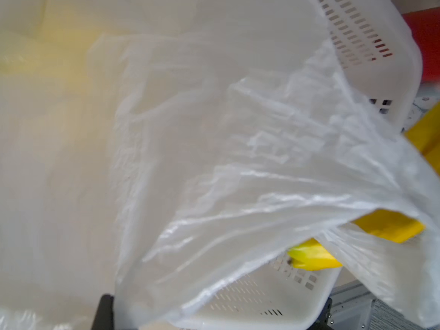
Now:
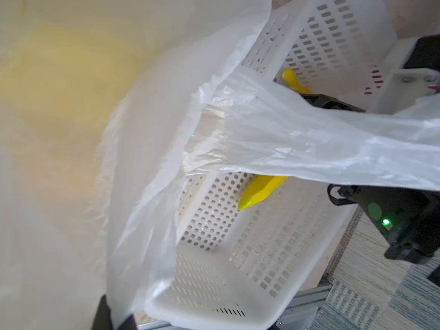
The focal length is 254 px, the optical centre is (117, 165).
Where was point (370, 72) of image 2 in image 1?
[372, 42]
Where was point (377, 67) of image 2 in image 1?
[379, 36]
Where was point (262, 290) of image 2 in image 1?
[297, 285]
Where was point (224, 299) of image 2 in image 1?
[261, 300]
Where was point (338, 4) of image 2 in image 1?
out of view
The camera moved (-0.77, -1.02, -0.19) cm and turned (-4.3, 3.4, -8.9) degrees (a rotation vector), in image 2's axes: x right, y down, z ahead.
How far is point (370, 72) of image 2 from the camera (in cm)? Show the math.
Match in image 1: (372, 42)
Lens distortion: small, but non-square pixels can throw off triangulation
Estimated depth ≈ 30.5 cm
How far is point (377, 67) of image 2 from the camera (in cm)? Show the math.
Match in image 1: (379, 36)
Lens distortion: small, but non-square pixels can throw off triangulation
Estimated depth ≈ 29.7 cm
